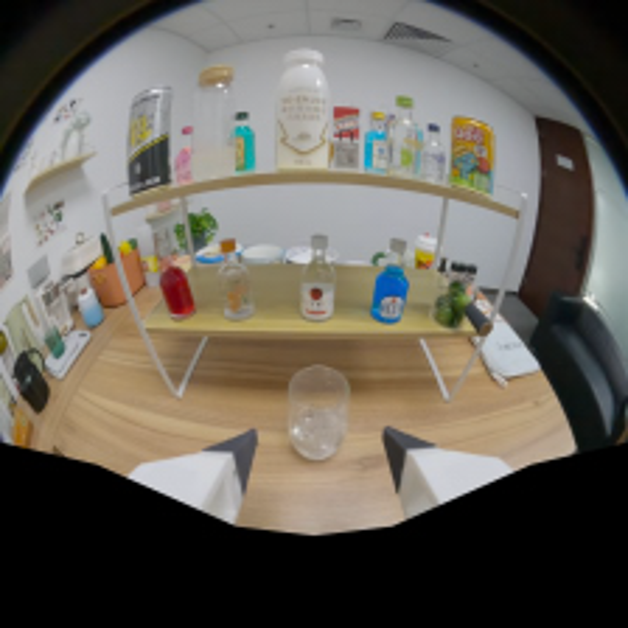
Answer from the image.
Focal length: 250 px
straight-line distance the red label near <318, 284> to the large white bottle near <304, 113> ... 17.8 cm
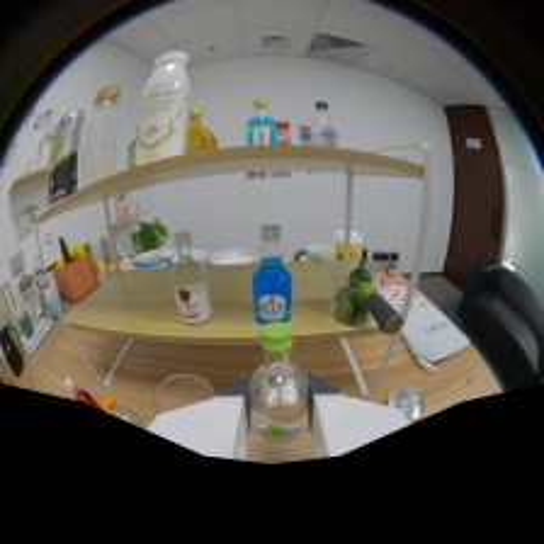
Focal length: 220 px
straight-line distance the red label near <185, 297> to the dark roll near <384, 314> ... 18.3 cm
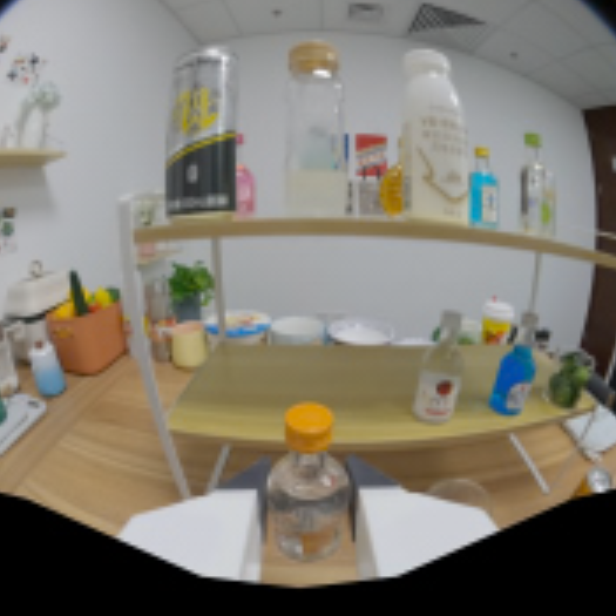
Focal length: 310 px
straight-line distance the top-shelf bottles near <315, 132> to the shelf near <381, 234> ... 8.3 cm
